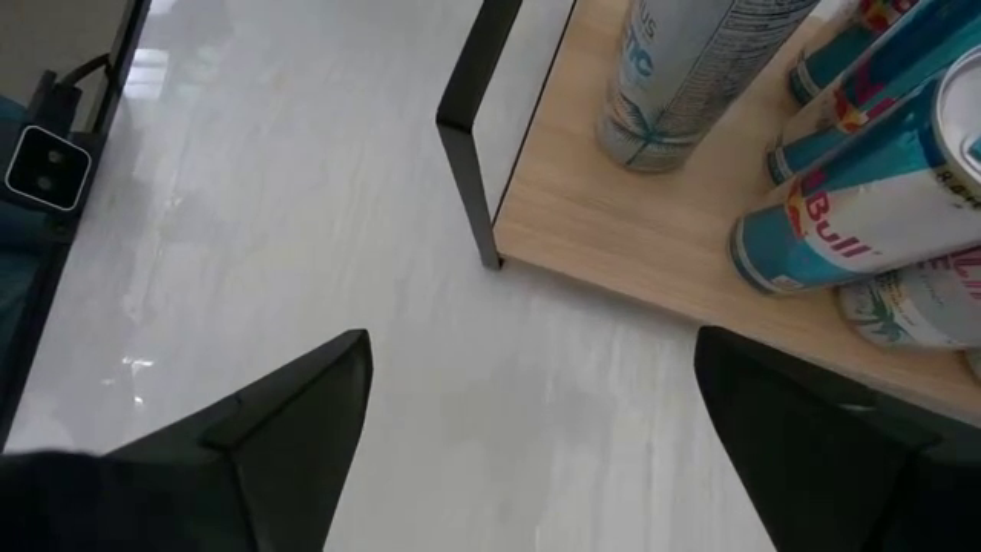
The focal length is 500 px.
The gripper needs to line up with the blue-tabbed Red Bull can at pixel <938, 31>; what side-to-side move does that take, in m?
right by 0.138 m
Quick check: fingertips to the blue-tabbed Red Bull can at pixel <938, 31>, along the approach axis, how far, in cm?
8.5 cm
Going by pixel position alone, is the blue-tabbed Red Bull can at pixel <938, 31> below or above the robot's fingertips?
above
